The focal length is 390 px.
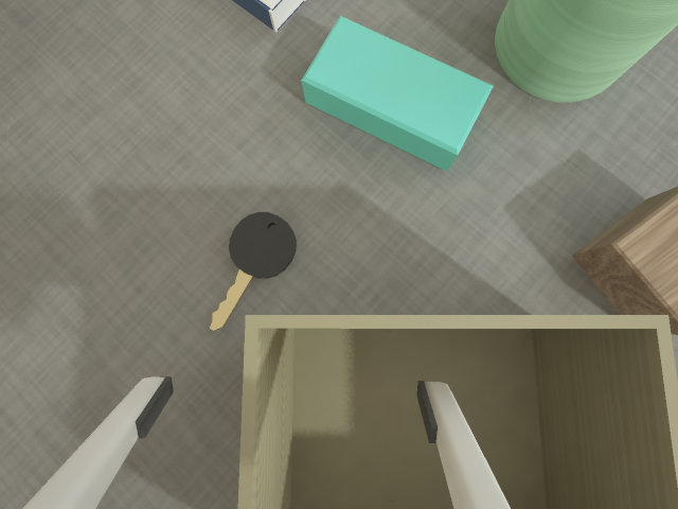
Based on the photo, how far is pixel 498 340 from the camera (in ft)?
0.483

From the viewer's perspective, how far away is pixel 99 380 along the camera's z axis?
151 millimetres

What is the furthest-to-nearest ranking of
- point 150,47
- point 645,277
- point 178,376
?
point 150,47, point 178,376, point 645,277

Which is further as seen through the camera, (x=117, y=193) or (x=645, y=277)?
(x=117, y=193)

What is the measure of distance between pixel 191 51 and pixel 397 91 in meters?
0.096

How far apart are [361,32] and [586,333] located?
0.133 m

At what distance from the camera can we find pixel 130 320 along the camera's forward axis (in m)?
0.155

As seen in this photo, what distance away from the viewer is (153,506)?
5.65 inches

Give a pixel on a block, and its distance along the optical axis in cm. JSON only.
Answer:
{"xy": [394, 92], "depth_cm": 14.8}

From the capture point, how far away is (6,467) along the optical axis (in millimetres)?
147

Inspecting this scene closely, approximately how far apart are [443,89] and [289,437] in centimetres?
13.9

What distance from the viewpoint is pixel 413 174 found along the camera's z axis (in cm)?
16.2

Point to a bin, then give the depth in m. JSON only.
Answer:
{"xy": [506, 386], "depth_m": 0.144}

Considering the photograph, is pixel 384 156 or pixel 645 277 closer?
pixel 645 277

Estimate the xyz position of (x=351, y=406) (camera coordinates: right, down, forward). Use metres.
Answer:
(0.005, 0.056, 0.145)

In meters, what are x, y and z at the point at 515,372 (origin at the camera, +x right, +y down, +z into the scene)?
(0.066, 0.044, 0.145)

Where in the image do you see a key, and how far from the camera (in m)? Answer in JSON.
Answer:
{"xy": [255, 257], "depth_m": 0.154}

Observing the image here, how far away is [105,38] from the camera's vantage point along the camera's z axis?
176 millimetres

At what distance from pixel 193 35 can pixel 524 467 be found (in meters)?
0.222

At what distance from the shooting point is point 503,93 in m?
0.167
